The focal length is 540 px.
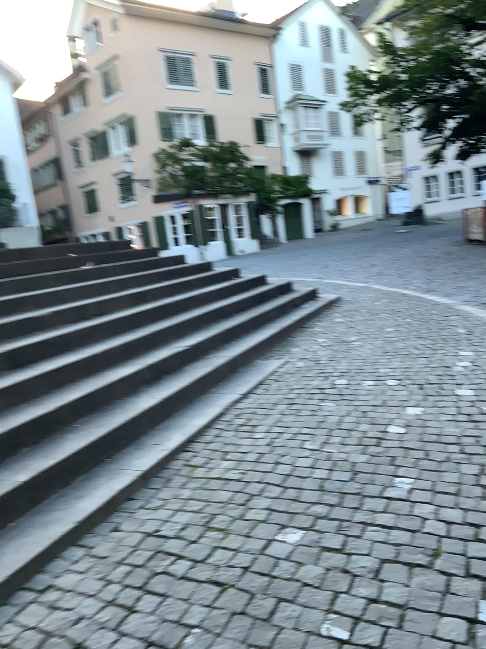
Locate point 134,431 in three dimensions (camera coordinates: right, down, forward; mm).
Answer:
(-669, 704, 3348)

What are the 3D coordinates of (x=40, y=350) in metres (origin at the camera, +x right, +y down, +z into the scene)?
(-1.50, 0.24, 4.01)

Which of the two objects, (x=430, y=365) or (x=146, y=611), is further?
(x=430, y=365)

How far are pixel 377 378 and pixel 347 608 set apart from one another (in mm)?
2524

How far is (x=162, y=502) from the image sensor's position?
263 centimetres

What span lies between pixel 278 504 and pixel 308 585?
589 millimetres

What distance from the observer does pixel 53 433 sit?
3.10m

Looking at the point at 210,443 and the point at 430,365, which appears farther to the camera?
the point at 430,365

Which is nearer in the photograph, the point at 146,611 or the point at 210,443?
the point at 146,611

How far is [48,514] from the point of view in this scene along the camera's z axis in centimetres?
249

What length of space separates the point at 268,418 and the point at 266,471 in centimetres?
76

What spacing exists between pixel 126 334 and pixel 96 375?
885 millimetres

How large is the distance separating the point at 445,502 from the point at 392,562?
0.51m

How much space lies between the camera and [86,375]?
382 cm

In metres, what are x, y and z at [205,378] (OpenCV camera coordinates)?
(-0.30, 0.49, 4.37)

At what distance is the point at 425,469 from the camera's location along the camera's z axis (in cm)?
266

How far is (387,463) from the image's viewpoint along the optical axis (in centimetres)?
276

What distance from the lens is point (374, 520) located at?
2.27 metres

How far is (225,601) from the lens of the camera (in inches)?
73.8

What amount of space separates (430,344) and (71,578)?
369 centimetres

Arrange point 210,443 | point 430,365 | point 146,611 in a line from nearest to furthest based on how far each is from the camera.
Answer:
point 146,611
point 210,443
point 430,365

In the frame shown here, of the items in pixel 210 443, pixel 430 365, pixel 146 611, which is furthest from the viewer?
pixel 430 365

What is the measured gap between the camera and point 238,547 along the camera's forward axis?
218 cm
